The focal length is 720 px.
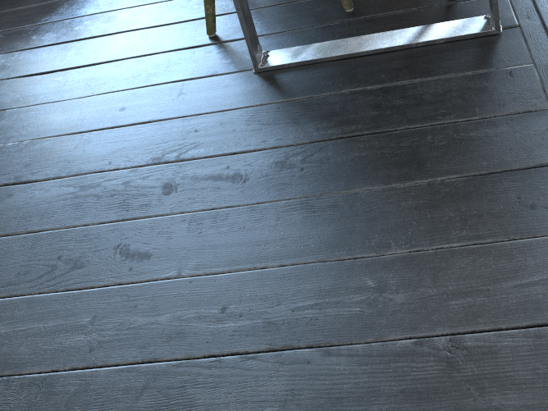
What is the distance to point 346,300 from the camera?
119 centimetres

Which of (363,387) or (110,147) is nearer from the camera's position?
(363,387)

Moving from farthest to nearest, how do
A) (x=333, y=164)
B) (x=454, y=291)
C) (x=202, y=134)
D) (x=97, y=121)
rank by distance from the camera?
(x=97, y=121), (x=202, y=134), (x=333, y=164), (x=454, y=291)

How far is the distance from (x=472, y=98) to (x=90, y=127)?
928 millimetres

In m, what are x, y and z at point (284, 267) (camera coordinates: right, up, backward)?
(0.02, -0.11, -1.28)

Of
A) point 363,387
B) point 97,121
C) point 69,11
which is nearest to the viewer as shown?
point 363,387

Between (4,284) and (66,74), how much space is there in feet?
2.70

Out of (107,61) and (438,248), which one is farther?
(107,61)

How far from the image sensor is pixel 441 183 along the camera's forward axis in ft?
4.38

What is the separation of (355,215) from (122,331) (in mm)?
449

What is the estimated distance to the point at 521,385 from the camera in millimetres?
1005

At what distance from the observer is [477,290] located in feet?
3.73

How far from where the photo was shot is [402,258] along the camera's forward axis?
1.22 meters

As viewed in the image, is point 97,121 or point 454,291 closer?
point 454,291

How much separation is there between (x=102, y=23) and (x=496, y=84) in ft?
4.34

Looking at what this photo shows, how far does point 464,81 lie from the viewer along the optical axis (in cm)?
155

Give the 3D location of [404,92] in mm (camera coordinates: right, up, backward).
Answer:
(290, 250, -1581)

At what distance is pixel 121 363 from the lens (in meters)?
1.22

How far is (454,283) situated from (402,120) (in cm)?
46

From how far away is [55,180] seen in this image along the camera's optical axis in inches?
65.7

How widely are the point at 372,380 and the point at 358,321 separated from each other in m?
0.11

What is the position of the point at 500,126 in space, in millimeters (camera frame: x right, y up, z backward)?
(450, 155, -1413)

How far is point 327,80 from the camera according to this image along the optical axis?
5.56 feet
